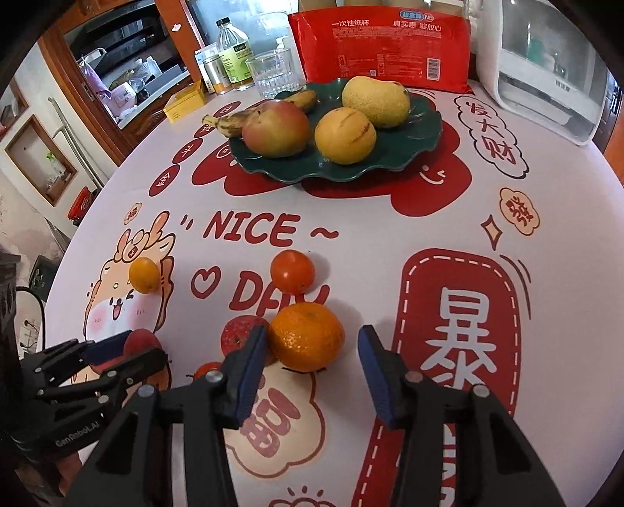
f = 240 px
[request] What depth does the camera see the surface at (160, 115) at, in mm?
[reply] 1007
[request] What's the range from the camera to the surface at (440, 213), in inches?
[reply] 7
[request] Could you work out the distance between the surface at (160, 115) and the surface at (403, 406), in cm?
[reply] 167
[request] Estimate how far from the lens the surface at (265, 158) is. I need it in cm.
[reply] 22
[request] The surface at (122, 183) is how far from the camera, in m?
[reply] 0.34
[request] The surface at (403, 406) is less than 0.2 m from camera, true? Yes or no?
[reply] Yes
